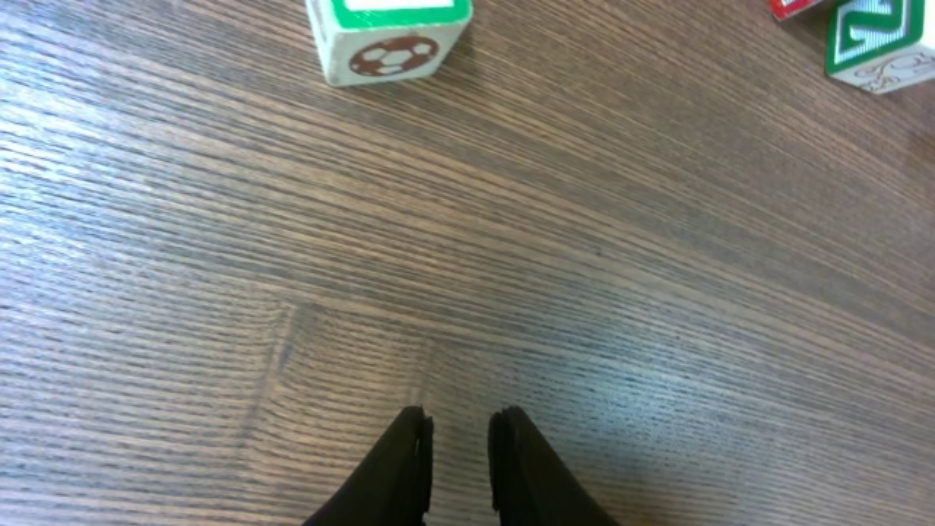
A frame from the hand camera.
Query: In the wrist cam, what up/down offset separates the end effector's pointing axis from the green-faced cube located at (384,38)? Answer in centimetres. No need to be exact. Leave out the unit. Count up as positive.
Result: 7
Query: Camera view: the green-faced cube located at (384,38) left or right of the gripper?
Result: left
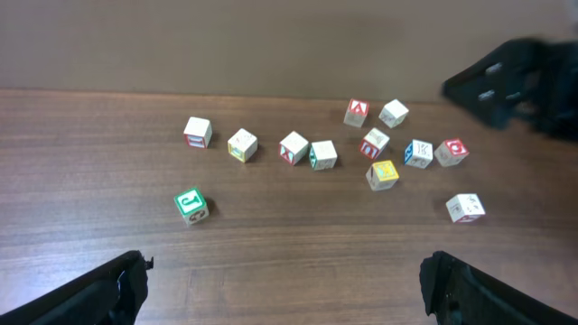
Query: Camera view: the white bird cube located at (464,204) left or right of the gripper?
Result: right
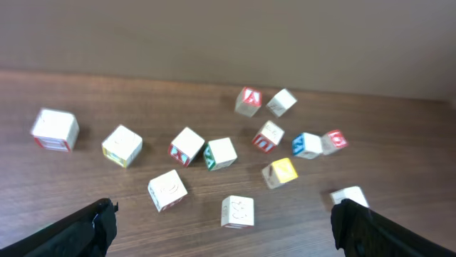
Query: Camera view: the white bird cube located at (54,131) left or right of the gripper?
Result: left
